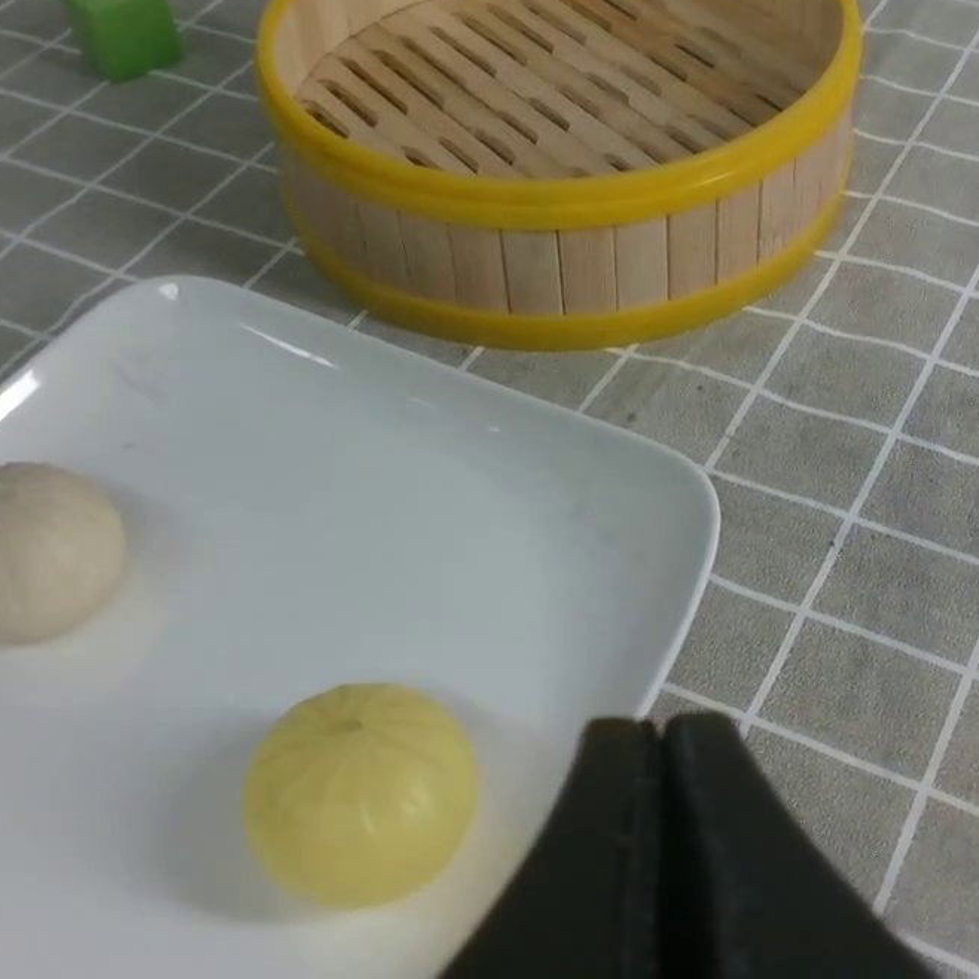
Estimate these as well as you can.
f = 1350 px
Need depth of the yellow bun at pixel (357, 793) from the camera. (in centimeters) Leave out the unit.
30.4
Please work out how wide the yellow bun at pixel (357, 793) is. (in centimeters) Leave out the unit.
5.4
